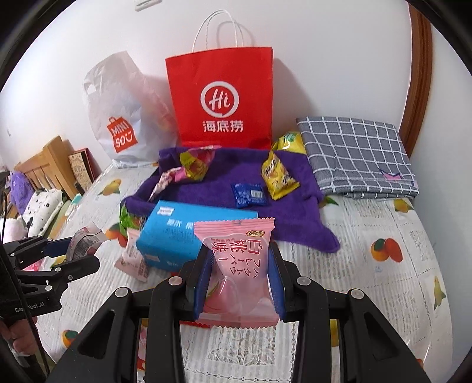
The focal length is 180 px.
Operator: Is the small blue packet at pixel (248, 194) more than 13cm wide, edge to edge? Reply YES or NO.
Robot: NO.
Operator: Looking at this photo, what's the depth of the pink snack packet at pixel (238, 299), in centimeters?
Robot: 8.9cm.
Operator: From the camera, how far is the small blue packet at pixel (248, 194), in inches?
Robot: 12.5in.
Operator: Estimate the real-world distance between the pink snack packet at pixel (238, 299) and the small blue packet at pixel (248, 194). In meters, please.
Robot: 0.237m.
